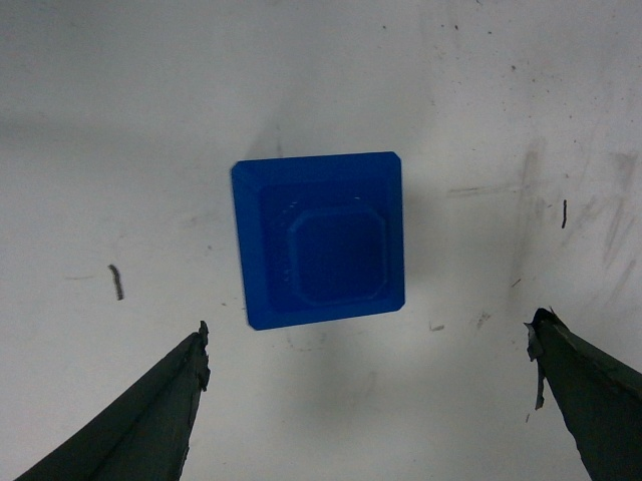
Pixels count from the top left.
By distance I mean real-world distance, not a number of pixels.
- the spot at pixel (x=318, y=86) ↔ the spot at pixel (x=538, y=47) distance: 10.8 centimetres
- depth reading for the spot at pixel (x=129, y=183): 16.1 centimetres
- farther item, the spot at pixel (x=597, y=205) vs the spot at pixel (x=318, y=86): the spot at pixel (x=597, y=205)
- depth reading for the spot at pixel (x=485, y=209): 19.6 centimetres
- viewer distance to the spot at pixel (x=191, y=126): 16.2 centimetres
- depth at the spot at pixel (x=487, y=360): 21.1 centimetres
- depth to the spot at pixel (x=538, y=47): 18.7 centimetres
